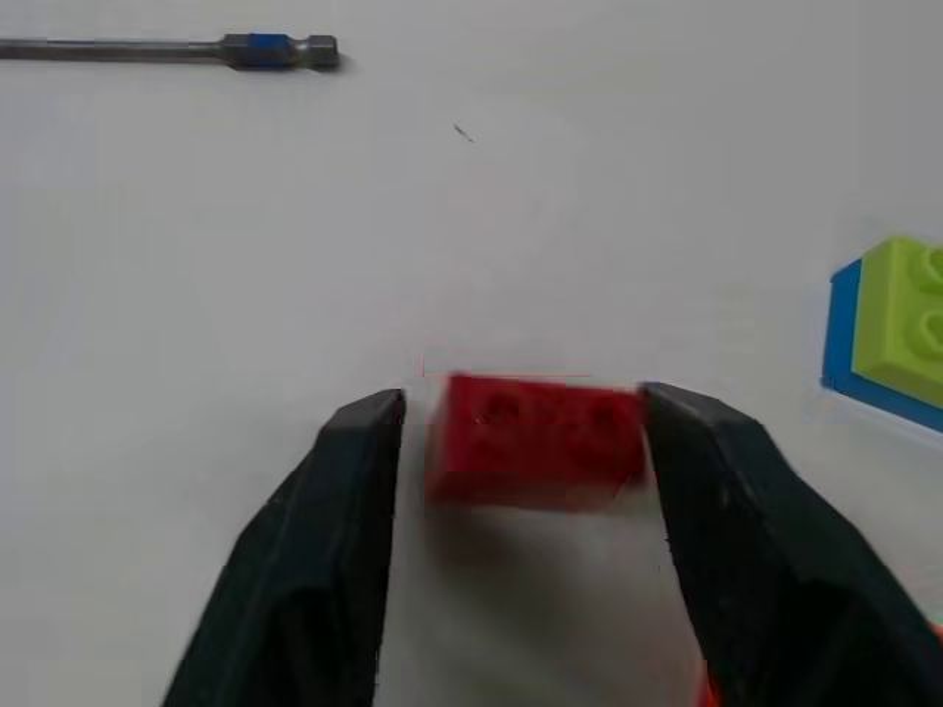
Input: How far is the red brick at (541, 435) from me, looking through this camera?
Output: about 9.4 centimeters
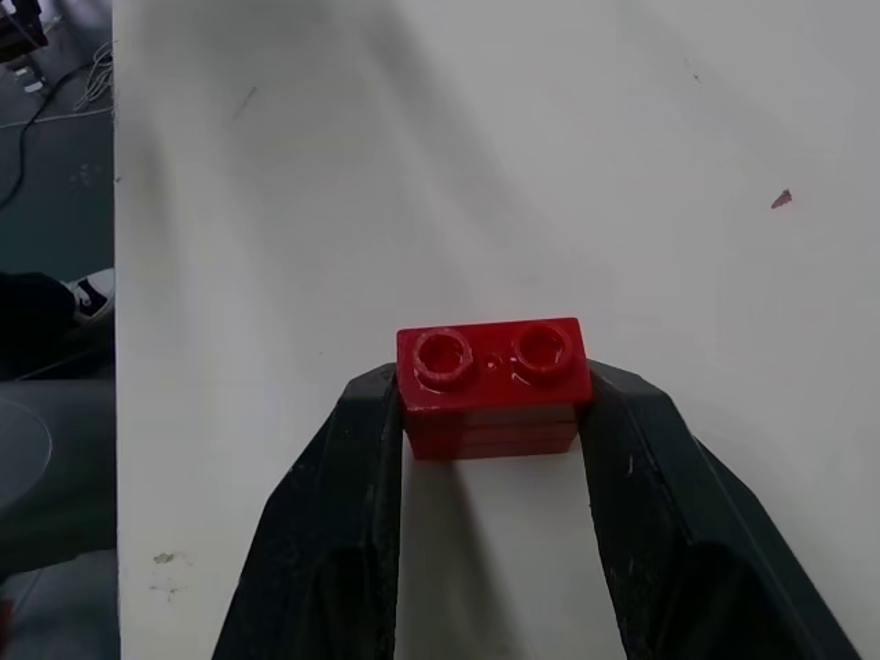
Input: How far is the small red brick at (491, 384) from me, looking through this camera?
Output: about 8.7 centimeters
